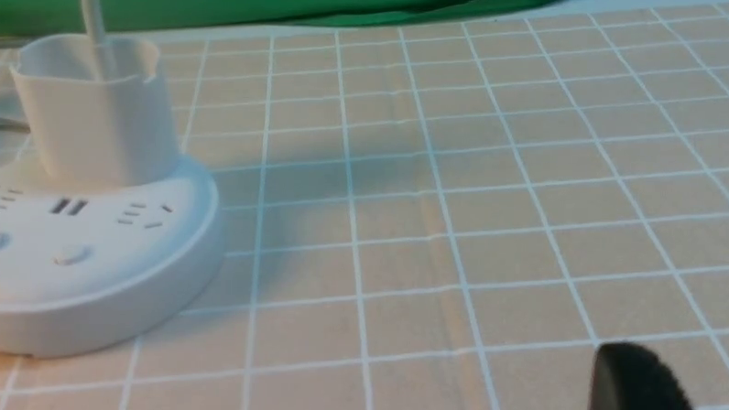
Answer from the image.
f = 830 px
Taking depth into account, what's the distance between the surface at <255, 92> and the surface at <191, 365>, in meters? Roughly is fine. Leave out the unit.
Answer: 0.24
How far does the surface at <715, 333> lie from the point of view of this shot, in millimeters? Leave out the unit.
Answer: 350
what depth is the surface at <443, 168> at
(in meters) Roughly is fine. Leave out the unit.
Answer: 0.46
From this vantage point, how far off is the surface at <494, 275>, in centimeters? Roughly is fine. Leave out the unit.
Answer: 39
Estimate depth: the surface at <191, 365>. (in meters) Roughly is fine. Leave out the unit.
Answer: 0.35
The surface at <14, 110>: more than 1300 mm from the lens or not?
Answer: no
